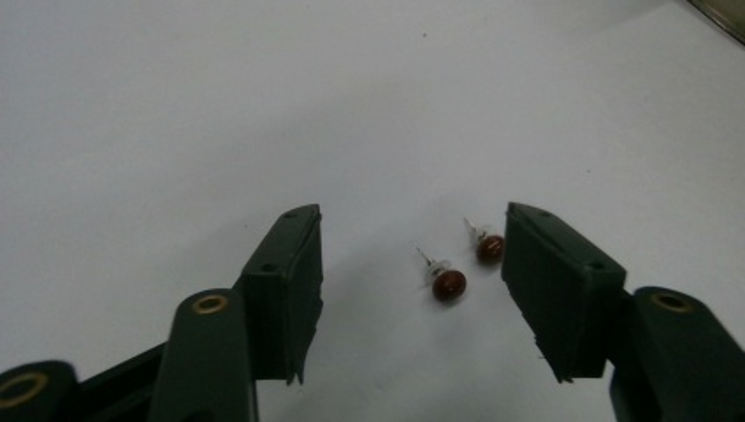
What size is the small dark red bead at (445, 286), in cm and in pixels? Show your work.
Actual size ≈ 1.0 cm
Edge pixels: (433, 286), (464, 286)
Size in the image = 464 − 433 = 31 px
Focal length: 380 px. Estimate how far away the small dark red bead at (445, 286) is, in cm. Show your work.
Distance = focal length × actual size ÷ size in the image = 380 × 1.0 ÷ 31 = 12.3 cm
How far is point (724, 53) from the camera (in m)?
0.187
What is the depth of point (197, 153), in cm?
15.0
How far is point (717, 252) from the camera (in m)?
0.138
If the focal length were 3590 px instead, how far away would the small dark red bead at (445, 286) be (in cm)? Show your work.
Distance = focal length × actual size ÷ size in the image = 3590 × 1.0 ÷ 31 = 115.8 cm
